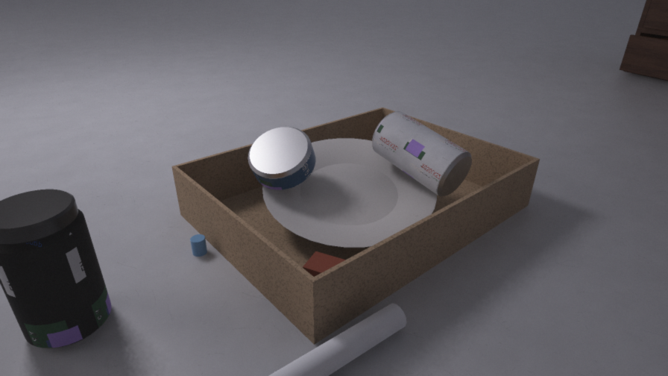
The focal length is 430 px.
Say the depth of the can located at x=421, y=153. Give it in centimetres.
About 54.2cm
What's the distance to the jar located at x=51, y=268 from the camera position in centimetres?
About 36.0cm
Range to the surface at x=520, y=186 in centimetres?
About 59.2cm
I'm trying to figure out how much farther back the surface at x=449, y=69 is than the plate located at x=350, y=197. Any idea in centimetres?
About 82.2cm
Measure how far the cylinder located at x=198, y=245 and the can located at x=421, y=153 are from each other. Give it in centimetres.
About 29.3cm
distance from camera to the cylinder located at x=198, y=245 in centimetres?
About 51.4cm
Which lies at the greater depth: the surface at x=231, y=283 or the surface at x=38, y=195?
The surface at x=231, y=283
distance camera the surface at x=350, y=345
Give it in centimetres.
About 37.6cm
